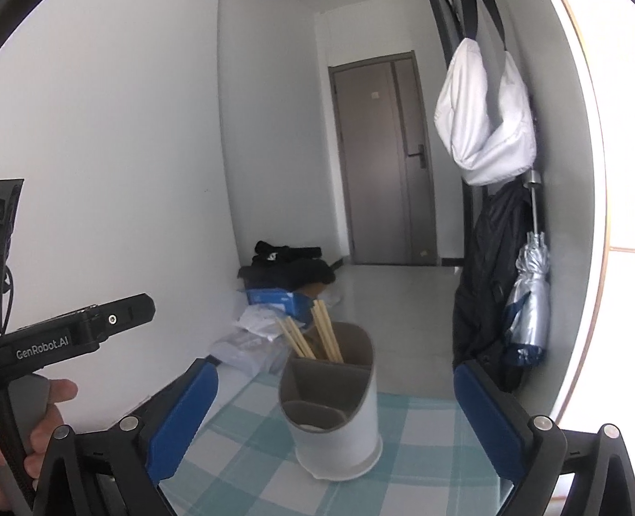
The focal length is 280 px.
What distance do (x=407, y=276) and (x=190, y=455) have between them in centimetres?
215.0

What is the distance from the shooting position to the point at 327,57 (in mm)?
2335

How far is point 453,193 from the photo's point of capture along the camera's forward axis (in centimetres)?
217.8

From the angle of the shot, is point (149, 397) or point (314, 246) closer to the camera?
point (149, 397)

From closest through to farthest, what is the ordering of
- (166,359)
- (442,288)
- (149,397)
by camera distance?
(149,397)
(166,359)
(442,288)

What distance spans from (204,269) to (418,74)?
2306mm

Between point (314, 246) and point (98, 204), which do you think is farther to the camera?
point (314, 246)

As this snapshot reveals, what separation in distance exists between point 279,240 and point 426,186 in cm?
134.6

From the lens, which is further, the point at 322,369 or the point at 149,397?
the point at 149,397

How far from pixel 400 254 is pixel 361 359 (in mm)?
2378

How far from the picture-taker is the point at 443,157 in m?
2.14

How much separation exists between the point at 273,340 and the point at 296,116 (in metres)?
1.67

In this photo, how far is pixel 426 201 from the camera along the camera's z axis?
7.605 ft

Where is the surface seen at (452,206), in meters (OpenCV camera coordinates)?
(1.142, -0.454, 2.214)

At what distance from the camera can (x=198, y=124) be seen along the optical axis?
1214mm

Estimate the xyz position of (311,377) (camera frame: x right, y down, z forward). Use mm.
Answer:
(-9, 142, 319)

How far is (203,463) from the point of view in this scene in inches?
12.09

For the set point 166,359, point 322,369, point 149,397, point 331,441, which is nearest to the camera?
point 331,441

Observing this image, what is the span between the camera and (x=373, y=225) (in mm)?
2611

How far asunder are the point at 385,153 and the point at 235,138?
1412 millimetres

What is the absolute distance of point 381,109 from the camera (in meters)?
2.27

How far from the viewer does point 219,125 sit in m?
1.33

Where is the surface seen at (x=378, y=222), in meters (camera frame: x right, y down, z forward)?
(0.559, -0.332, 2.584)
